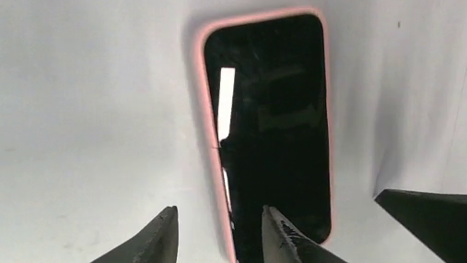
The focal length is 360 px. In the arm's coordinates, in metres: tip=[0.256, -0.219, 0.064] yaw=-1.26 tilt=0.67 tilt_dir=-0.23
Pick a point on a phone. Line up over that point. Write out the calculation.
Phone: at (261, 64)
Going straight down, the gripper lands at: (180, 174)
Error right in the picture: about 0.046 m
Error up in the picture: about 0.057 m
Picture right, in the arm's axes = (cos(yaw), sin(yaw)) = (cos(-1.26), sin(-1.26)) = (0.306, -0.952)
Picture up, in the arm's axes = (-sin(yaw), cos(yaw)) = (0.952, 0.306)
Move = error right * picture right + error up * picture up = 0.046 * (0.306, -0.952) + 0.057 * (0.952, 0.306) = (0.068, -0.026) m
New position = tip + move = (0.256, -0.219) + (0.068, -0.026) = (0.324, -0.245) m
Length of the move = sqrt(0.068^2 + (-0.026)^2) = 0.073 m
Lined up to begin with (within 0.02 m)? 0.073 >= 0.02, so no
